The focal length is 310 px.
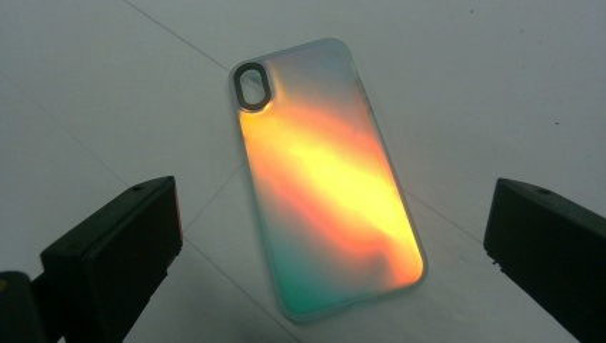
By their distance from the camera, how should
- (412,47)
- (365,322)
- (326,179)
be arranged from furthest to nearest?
1. (412,47)
2. (326,179)
3. (365,322)

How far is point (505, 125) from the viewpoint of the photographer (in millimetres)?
175

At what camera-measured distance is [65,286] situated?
5.8 centimetres

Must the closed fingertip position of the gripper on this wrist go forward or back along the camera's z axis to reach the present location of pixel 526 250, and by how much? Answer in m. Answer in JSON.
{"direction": "back", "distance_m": 0.033}

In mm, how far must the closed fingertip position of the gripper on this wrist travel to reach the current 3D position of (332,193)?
57

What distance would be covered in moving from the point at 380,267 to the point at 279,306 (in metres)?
0.054

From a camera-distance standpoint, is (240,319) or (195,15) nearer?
(240,319)

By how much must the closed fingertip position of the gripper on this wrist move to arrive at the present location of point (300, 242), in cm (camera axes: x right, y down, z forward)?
(-1.0, 3.1, 5.1)

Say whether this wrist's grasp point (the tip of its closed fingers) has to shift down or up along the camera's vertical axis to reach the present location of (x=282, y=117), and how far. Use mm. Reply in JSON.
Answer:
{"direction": "up", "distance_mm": 38}

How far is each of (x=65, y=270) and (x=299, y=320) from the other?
11.8cm

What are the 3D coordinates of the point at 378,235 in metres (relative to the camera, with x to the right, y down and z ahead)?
(0.039, 0.033, 0.161)

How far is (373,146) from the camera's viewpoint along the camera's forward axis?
6.91 inches

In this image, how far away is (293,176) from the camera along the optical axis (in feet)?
0.568

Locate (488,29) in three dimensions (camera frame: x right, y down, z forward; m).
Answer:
(0.117, -0.089, 0.194)

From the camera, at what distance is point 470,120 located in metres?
0.177

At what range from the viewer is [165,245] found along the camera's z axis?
0.085 m

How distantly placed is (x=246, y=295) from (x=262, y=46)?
15.0cm

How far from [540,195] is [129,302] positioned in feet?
0.336

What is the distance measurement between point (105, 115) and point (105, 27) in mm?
69

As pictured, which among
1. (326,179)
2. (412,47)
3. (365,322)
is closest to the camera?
(365,322)

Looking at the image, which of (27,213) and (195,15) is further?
(195,15)

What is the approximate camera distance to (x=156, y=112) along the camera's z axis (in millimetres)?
191

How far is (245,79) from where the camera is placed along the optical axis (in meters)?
0.194

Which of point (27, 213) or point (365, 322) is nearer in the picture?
point (365, 322)

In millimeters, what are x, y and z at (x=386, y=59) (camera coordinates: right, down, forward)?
(52, -69, 192)

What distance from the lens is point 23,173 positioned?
0.606 feet

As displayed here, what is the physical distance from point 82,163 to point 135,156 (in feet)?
0.107
